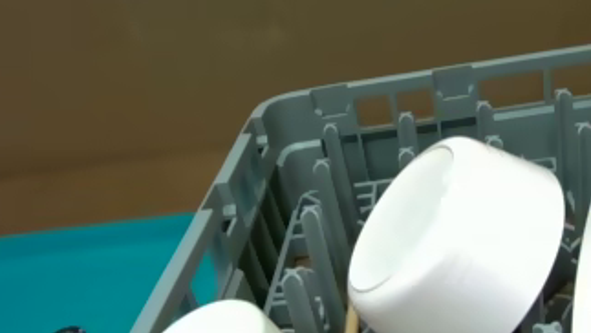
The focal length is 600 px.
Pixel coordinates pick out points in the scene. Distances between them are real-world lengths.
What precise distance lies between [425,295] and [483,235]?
3.5 cm

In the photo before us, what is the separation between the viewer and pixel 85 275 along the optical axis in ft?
1.661

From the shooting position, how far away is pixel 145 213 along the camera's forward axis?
58.2 centimetres

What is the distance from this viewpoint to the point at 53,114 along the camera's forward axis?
702 millimetres

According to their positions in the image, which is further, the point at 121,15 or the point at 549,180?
the point at 121,15

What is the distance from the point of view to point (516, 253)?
23.5cm

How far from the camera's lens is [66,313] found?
0.461 metres

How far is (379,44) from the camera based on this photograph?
58.5 cm

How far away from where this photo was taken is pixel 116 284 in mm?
480

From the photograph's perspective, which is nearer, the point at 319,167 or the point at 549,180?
the point at 549,180

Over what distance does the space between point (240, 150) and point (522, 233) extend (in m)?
0.204

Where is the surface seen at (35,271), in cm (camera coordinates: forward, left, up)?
(52.9, 21.3, -8.7)

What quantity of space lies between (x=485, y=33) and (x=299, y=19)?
0.184 meters

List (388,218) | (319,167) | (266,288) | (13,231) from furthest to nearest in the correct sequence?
(13,231) > (319,167) > (266,288) > (388,218)

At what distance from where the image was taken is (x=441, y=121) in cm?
44.5

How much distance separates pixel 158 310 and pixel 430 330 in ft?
0.380

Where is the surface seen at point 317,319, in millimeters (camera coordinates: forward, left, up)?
(296, -12, -75)
